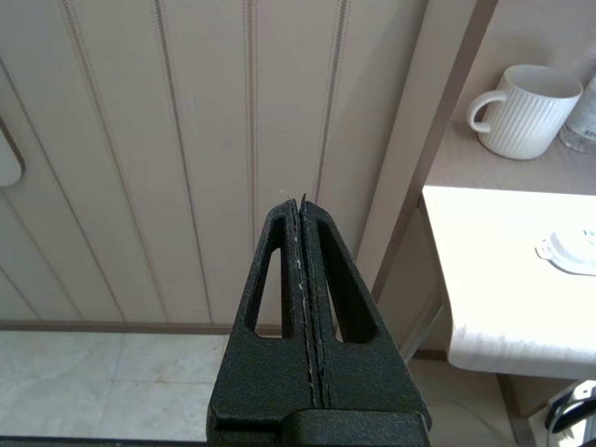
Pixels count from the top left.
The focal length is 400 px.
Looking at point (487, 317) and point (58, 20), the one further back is point (58, 20).
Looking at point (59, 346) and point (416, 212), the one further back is point (59, 346).
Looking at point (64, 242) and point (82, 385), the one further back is point (82, 385).
